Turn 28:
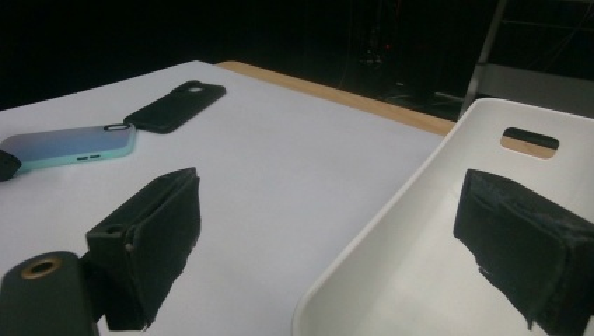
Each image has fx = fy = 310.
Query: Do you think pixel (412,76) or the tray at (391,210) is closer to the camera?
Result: tray at (391,210)
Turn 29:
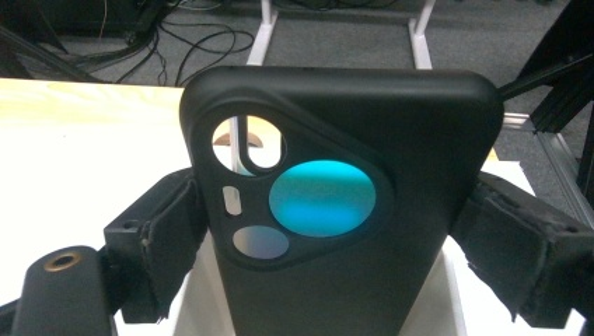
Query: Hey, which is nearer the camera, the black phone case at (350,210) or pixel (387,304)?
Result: black phone case at (350,210)
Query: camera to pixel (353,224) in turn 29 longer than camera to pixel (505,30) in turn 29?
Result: no
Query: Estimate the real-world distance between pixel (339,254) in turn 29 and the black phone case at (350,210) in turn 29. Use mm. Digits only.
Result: 17
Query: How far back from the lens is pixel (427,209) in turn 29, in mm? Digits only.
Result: 82
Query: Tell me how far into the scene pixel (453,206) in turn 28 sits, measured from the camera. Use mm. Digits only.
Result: 284
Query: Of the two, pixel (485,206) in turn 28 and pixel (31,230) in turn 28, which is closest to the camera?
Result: pixel (485,206) in turn 28
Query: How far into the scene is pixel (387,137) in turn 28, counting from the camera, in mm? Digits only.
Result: 398
